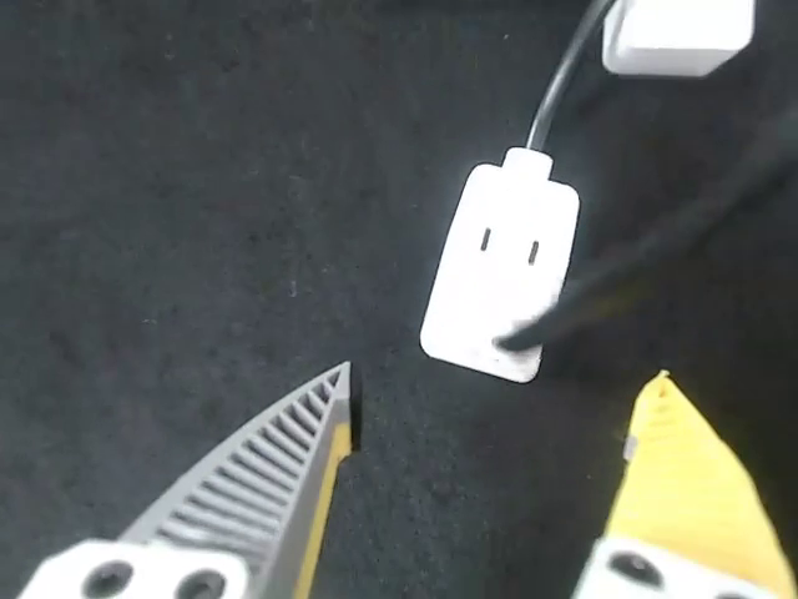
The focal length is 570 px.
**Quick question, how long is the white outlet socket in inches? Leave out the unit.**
2.2

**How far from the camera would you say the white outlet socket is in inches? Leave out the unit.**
5.3

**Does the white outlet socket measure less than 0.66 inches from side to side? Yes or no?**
No

